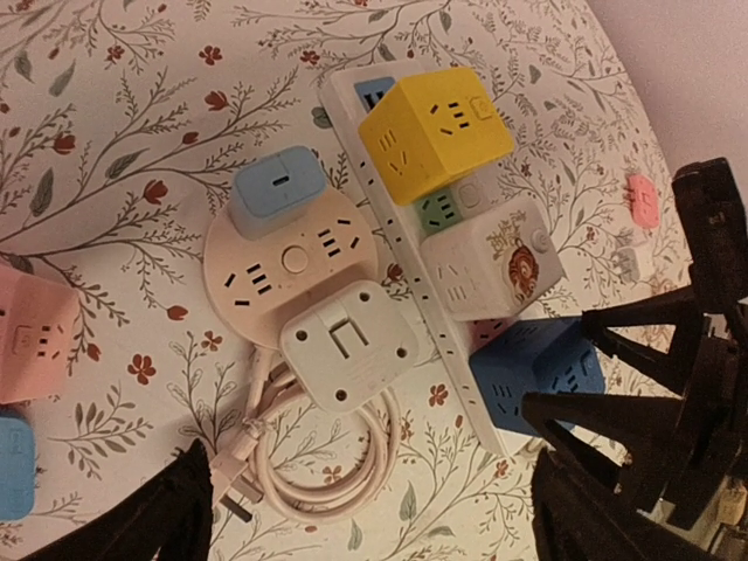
Operator: If the end effector should aim straight at the white power strip at <399, 234>, what in-plane move is needed?
Robot: 1.7 cm to the right; 0.1 cm up
Operator: Advance the TCP 40 cm along its approach direction: would it remain short of the white power strip at <399, 234>?
A: No
B: Yes
Robot: A
